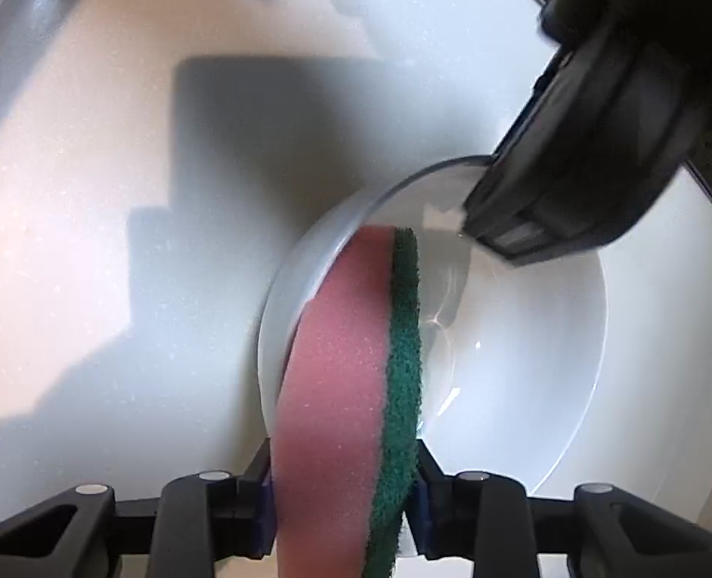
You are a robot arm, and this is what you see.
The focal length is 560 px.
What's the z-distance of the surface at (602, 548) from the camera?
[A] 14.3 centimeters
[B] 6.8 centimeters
B
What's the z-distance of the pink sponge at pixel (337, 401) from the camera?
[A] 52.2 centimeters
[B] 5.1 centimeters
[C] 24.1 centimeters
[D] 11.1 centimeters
D
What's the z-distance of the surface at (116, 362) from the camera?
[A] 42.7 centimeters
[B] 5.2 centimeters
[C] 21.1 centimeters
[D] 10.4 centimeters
C
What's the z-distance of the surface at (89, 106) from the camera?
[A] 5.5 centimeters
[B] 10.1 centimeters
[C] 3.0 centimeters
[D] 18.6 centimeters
D
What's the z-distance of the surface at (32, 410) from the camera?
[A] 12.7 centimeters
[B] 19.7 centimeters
B
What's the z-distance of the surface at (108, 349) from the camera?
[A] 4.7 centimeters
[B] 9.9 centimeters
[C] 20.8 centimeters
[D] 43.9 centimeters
C
